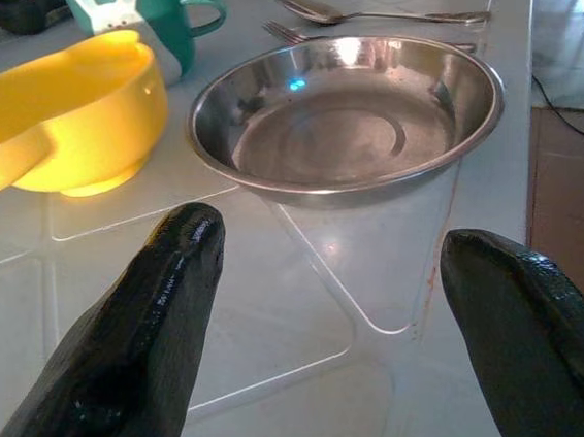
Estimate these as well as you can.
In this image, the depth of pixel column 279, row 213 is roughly 21.5 centimeters.
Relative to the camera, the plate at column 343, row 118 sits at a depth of 26.8 centimeters.
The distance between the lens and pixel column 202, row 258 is 8.6 centimeters.
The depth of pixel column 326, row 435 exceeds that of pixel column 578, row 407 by 7.6 centimeters.
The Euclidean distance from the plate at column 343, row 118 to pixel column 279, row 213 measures 9.1 centimeters.
